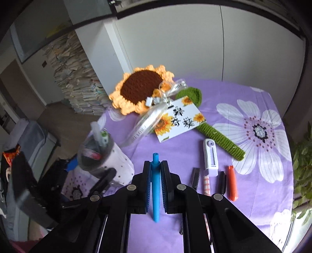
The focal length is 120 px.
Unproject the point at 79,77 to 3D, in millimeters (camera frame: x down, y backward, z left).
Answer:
(-513, -861, 700)

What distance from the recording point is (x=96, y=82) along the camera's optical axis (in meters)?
0.866

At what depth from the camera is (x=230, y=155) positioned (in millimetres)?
205

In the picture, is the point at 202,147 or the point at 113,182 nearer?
the point at 113,182

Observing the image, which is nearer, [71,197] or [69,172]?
[71,197]

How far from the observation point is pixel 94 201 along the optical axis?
0.062 m

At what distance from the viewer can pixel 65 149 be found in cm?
107.0

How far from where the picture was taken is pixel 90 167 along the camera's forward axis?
0.490 feet

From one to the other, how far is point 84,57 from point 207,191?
1009 mm

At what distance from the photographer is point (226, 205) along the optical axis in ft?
0.186

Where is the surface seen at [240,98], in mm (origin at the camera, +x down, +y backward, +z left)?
(-107, -288, -260)

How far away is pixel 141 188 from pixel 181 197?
0.029 meters

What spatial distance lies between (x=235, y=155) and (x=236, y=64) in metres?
0.500

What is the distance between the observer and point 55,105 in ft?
6.667

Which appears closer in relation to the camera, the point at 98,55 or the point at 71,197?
the point at 71,197

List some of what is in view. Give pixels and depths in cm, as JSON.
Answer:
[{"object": "blue pen", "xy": [156, 186], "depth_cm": 13.1}, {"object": "pen holder", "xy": [103, 161], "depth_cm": 15.0}, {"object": "black pen", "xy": [222, 181], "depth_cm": 17.7}, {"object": "card", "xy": [179, 121], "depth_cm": 25.0}, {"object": "orange pen", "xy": [232, 183], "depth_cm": 16.4}, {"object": "pink patterned pen", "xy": [207, 185], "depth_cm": 18.0}]

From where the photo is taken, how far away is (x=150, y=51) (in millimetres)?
519

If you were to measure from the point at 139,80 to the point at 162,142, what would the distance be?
0.179m
